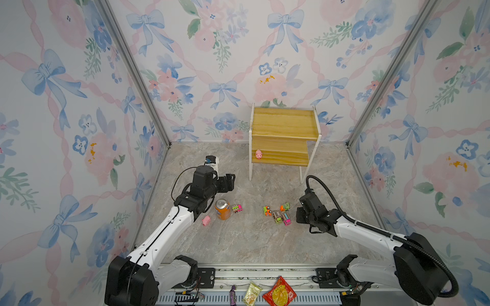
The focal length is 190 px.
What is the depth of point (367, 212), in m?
0.94
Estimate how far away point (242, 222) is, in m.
0.91
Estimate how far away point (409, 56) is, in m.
0.82
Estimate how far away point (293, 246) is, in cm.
83.7
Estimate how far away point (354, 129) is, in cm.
118.0
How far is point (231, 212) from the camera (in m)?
0.93
